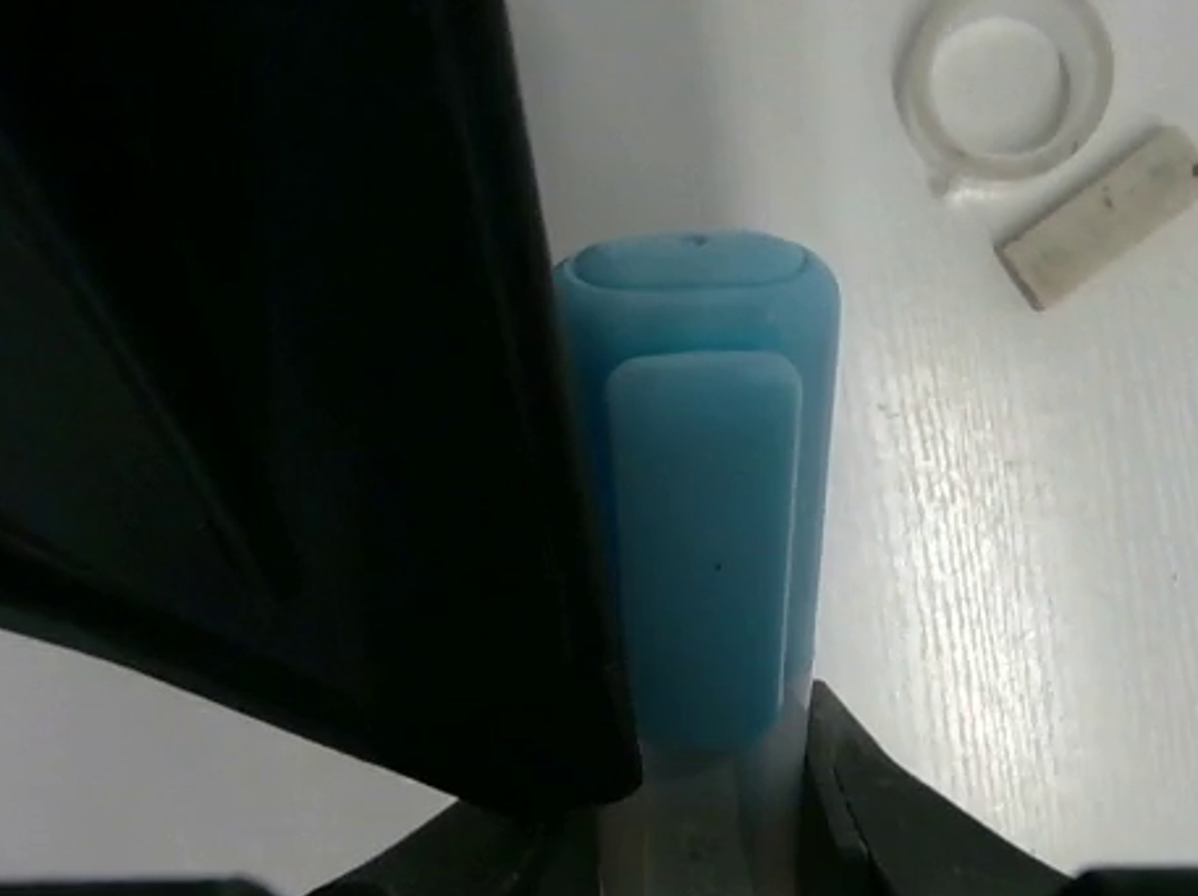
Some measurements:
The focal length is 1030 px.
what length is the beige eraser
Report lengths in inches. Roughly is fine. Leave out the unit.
2
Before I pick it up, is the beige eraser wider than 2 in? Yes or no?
no
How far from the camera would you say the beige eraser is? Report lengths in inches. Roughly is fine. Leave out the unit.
10
